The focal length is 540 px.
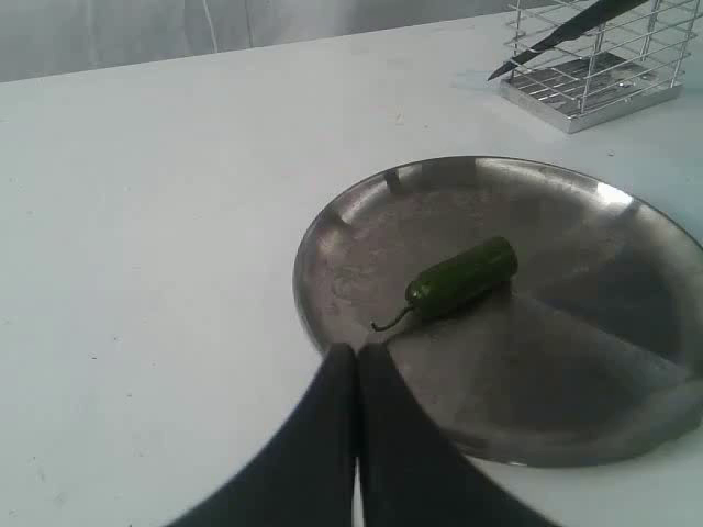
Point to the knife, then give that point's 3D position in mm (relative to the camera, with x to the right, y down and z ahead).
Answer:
(549, 37), at (195, -196, 532)

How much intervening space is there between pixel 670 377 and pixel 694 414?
25 millimetres

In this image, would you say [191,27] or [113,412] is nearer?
[113,412]

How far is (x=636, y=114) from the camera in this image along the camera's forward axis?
1.723ft

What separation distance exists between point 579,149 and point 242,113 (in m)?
0.326

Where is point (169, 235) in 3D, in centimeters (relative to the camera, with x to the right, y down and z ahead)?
(-12.8, -0.3, 38.7)

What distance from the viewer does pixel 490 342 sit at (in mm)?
297

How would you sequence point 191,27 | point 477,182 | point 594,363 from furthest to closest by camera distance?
point 191,27
point 477,182
point 594,363

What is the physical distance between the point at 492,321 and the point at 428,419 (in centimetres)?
23.5

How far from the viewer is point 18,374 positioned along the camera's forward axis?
0.953ft

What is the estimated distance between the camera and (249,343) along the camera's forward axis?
0.990 ft

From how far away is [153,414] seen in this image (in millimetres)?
267

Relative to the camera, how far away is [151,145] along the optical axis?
0.505m

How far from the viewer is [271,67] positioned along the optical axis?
67.1cm

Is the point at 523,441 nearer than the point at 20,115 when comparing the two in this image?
Yes

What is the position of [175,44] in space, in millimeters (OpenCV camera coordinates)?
(-226, -252, 705)

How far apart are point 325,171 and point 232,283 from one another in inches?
5.90

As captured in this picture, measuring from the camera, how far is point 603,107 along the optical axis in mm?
516

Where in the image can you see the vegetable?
(461, 280)
